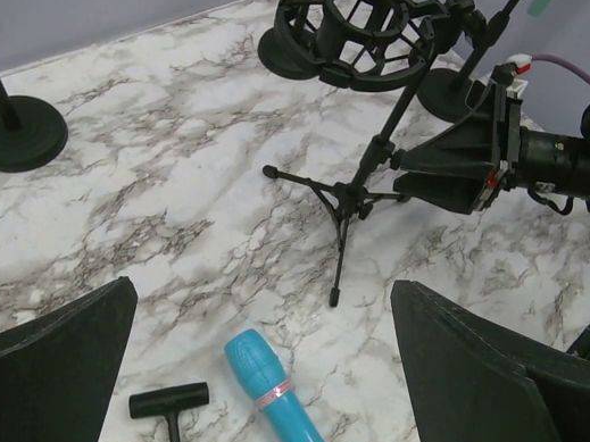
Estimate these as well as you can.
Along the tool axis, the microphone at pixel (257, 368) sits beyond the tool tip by nine centimetres.
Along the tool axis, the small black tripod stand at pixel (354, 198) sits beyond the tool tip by twenty-seven centimetres.
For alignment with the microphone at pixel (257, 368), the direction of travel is left.
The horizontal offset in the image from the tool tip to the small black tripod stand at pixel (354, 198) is eight centimetres to the right.
